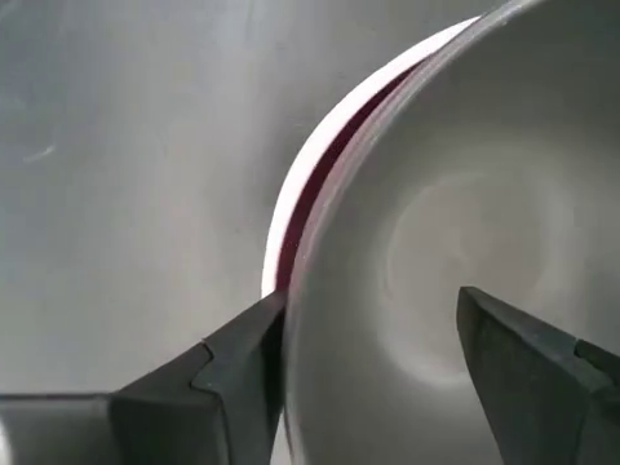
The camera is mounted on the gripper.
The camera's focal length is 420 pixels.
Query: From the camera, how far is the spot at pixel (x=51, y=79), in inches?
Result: 8.9 inches
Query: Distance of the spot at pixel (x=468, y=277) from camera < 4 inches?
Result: No
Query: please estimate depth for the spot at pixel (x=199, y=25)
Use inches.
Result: 8.7 inches
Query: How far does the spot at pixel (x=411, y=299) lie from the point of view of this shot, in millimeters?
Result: 144 millimeters
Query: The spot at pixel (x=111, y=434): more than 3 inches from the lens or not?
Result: No
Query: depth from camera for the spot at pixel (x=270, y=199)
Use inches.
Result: 9.3 inches
